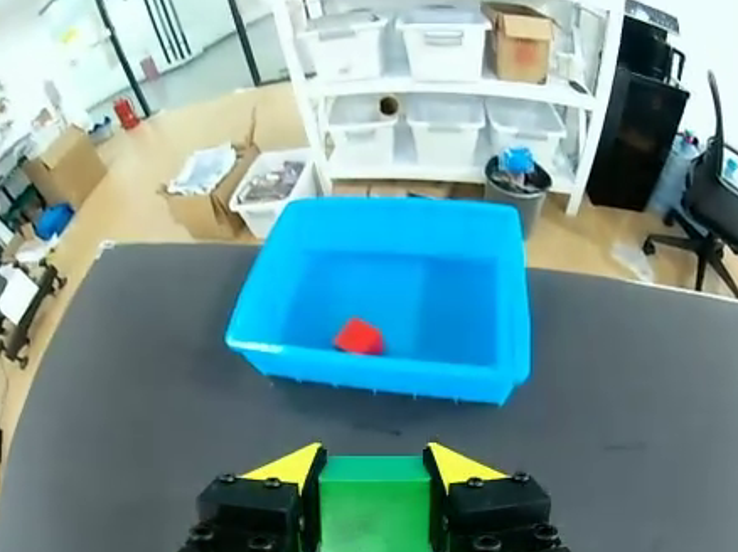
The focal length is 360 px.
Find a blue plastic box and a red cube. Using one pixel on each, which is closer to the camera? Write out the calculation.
Blue plastic box: at (430, 271), depth: about 35.0 cm
Red cube: at (359, 339), depth: about 28.5 cm
Comparison: 28.5 < 35.0
Answer: red cube
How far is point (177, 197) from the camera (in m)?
1.318
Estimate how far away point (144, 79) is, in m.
2.394
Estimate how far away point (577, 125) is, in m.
1.200
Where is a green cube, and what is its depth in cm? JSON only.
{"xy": [373, 495], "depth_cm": 9.1}
